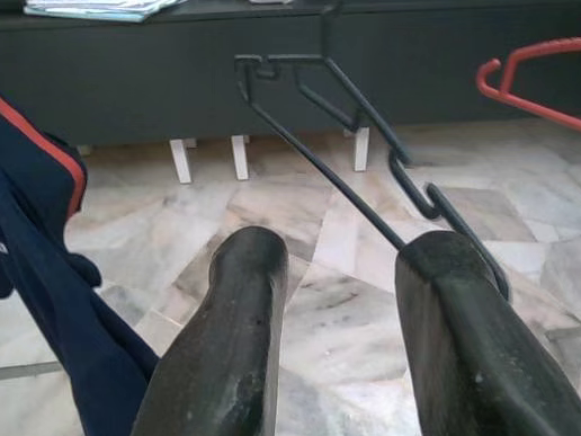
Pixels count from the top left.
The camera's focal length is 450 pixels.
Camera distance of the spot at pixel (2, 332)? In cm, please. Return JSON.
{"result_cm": 96.5}
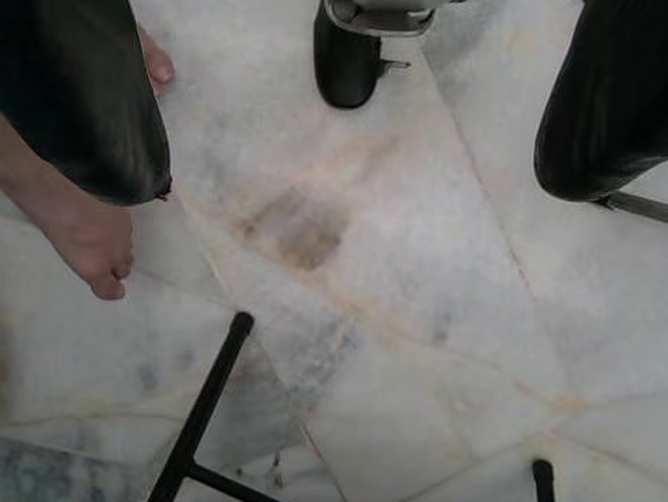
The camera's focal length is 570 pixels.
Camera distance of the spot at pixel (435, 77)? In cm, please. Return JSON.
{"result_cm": 59.1}
